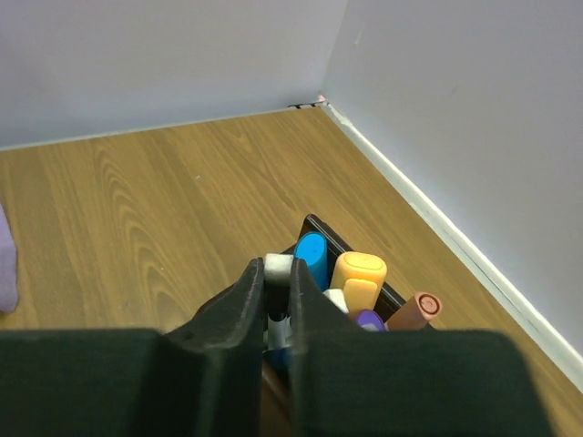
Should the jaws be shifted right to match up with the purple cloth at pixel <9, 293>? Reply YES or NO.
NO

